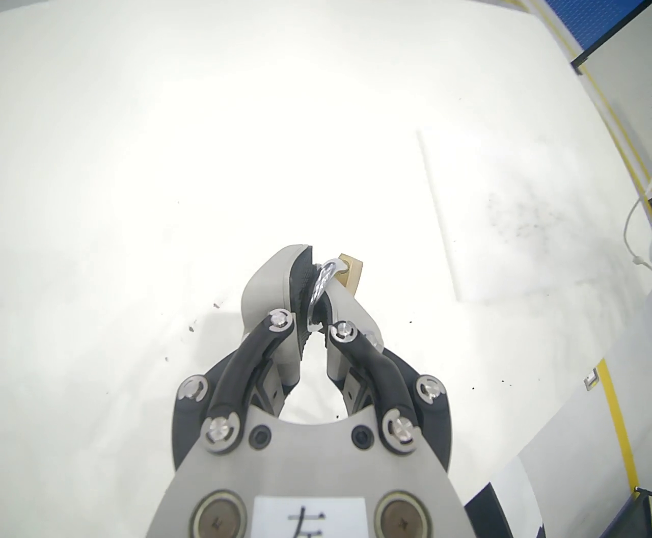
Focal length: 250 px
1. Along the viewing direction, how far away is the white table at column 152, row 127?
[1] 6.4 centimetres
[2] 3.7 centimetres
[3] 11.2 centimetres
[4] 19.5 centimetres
4
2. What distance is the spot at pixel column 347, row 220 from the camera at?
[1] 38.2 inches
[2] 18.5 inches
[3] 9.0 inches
3
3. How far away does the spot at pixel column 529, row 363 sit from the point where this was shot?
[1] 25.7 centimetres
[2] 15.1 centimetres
1
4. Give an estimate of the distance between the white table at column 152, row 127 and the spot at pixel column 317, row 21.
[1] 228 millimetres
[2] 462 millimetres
1
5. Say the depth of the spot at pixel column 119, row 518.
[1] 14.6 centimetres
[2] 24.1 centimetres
1
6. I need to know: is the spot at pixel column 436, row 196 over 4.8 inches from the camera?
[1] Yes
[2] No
1
